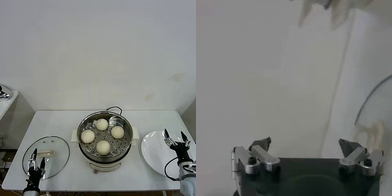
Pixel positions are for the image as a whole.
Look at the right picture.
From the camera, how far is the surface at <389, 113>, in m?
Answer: 0.309 m
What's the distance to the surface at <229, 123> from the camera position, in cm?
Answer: 70.3 cm
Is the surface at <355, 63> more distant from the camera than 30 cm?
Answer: Yes
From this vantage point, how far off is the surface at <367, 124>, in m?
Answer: 0.363 m
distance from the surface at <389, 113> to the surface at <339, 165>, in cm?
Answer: 20.2 cm
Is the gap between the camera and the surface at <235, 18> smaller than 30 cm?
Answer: No
